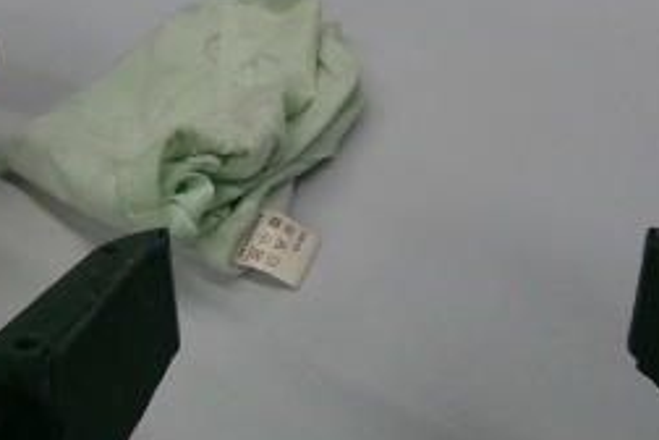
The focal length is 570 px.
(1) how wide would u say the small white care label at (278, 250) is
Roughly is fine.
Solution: 22 mm
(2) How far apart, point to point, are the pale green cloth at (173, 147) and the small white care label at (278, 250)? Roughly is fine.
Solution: 43 mm
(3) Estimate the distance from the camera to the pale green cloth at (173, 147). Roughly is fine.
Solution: 168 mm
